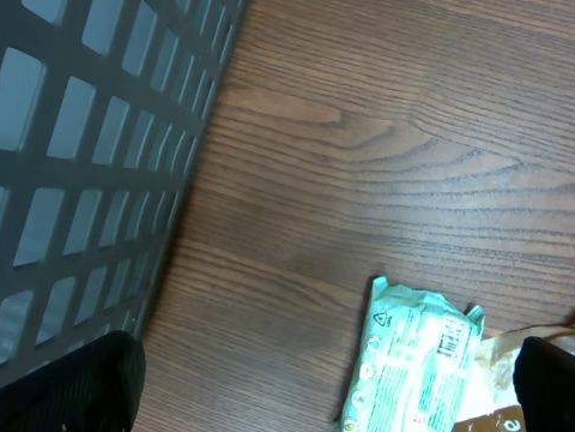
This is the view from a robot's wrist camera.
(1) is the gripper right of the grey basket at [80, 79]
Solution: yes
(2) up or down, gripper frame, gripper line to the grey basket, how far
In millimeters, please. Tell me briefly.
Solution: Estimate: 57 millimeters up.
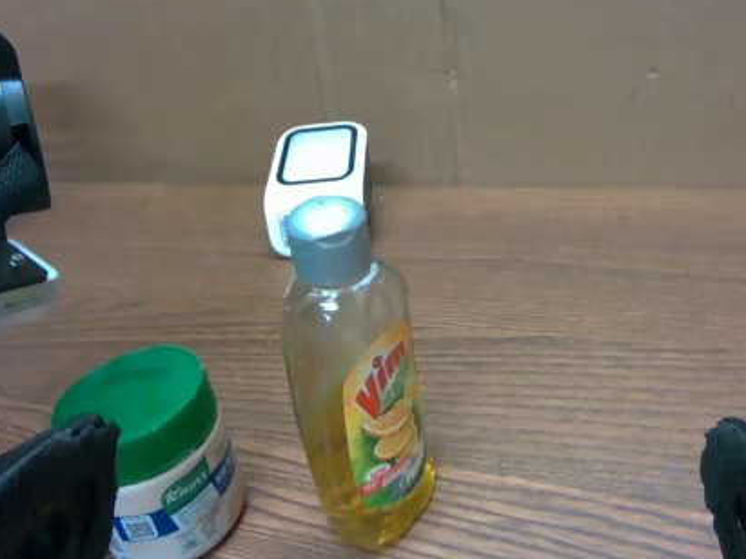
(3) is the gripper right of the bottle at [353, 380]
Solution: yes
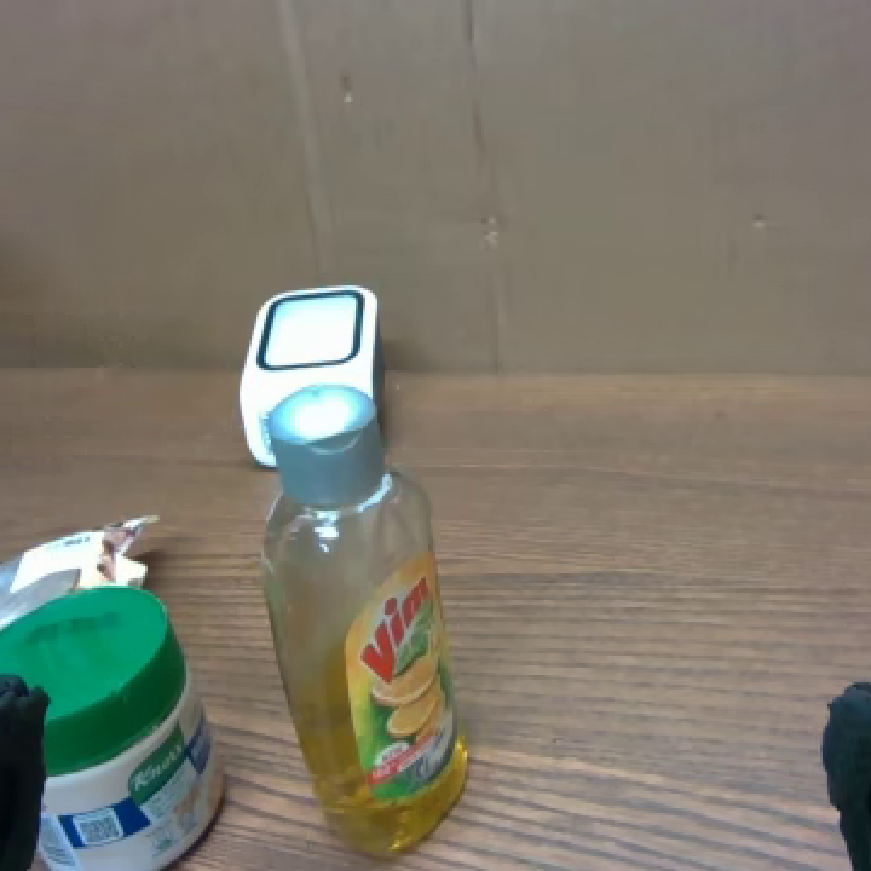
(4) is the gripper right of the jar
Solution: yes
